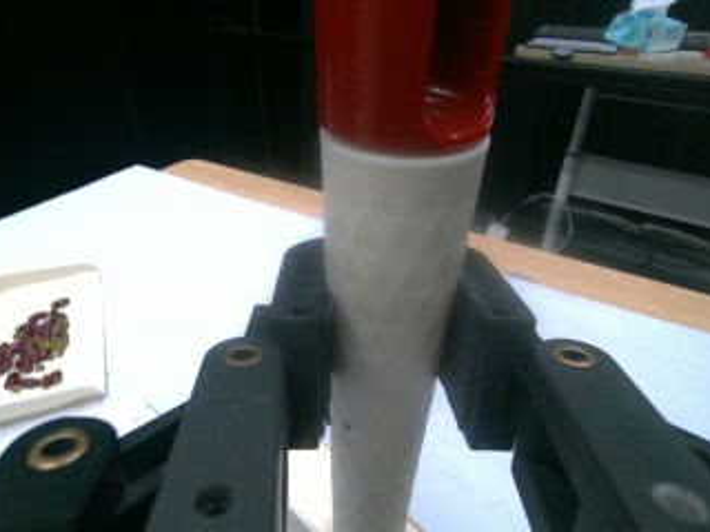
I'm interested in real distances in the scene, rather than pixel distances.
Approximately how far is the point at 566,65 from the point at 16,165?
4.095 feet

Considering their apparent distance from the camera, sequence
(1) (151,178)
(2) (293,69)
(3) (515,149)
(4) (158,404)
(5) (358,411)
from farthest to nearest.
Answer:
1. (3) (515,149)
2. (2) (293,69)
3. (1) (151,178)
4. (4) (158,404)
5. (5) (358,411)

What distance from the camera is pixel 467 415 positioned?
8.3cm

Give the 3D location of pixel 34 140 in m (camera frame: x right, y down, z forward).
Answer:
(-0.764, -0.299, 1.119)

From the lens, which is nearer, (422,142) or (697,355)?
(422,142)

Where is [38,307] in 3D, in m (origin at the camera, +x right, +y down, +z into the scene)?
(-0.278, 0.036, 0.413)

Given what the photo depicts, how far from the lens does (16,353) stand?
1.187 ft

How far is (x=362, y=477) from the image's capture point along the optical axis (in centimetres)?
11.1

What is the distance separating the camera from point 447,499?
0.908ft

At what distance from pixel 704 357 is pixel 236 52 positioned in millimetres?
1386

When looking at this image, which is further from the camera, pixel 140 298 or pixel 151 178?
pixel 151 178

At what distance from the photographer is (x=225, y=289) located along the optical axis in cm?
43.9

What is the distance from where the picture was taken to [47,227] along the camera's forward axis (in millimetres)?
531

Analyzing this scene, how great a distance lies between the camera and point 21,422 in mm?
311

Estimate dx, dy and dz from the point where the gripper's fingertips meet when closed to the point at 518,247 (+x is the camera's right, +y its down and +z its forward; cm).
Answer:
(17.5, -2.7, 42.8)

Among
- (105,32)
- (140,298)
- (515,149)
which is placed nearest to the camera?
(140,298)

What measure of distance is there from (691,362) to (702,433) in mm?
71

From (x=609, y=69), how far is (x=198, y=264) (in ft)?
3.050

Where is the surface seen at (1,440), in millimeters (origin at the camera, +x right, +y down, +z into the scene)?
(-226, 111, 299)

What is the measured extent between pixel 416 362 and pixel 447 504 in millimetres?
224

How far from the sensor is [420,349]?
0.287 ft

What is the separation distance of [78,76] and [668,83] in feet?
4.348

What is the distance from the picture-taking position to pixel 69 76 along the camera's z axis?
1.161m

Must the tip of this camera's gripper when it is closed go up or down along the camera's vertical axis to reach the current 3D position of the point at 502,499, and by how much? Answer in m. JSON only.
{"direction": "down", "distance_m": 0.127}

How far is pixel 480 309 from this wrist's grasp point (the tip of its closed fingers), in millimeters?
37

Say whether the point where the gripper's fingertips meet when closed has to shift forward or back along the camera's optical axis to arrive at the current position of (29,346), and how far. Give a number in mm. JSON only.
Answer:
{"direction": "forward", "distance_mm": 255}
